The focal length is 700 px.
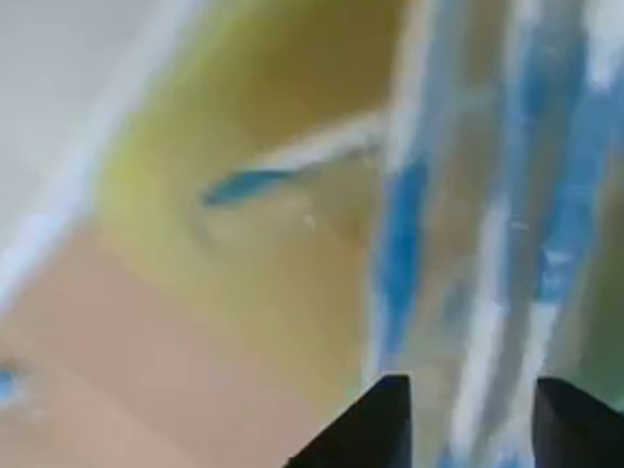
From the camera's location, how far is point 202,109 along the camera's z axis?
218mm

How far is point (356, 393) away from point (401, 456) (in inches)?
6.78

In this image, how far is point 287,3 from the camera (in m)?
0.199

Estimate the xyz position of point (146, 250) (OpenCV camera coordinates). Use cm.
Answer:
(-5.4, 0.6, 24.5)

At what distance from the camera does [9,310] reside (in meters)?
0.271

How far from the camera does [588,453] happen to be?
0.252 feet

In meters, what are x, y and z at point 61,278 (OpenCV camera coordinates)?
(-0.085, 0.016, 0.258)

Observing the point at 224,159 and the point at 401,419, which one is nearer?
the point at 401,419

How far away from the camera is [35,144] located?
235 mm

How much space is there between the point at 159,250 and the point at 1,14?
0.081 meters

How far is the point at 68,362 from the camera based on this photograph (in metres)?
0.275

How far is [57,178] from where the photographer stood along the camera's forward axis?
0.783ft

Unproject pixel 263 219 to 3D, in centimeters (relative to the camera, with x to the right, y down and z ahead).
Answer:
(-1.5, -0.4, 23.0)

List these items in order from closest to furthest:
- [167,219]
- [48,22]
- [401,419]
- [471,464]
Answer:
[401,419]
[471,464]
[48,22]
[167,219]

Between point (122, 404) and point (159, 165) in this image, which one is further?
point (122, 404)

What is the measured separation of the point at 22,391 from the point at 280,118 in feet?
0.514

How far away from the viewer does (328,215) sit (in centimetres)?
22.4

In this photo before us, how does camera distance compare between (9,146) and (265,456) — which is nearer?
(9,146)

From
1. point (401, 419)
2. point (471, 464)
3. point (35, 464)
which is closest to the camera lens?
point (401, 419)

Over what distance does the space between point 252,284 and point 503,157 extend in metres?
0.114

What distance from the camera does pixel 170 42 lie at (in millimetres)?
210

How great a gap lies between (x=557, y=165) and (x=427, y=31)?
1.61 inches

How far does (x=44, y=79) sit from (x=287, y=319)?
0.341 ft
